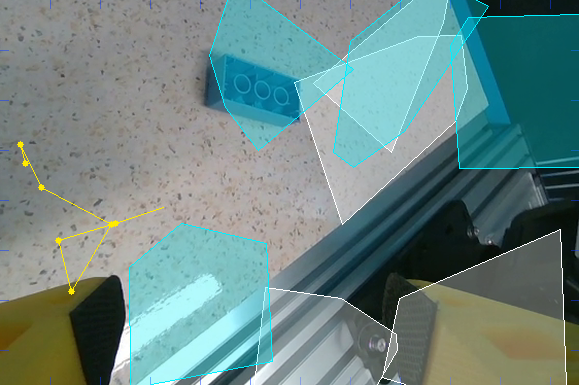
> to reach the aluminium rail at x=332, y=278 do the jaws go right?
Yes.
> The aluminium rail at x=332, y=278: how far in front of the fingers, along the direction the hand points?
16.4 centimeters.
